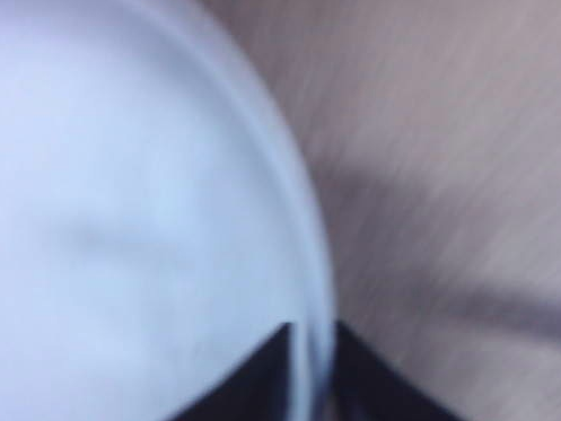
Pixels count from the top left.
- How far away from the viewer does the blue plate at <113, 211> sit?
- 15.5 cm
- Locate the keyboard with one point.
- I can't answer that: there isn't a keyboard in the photo.
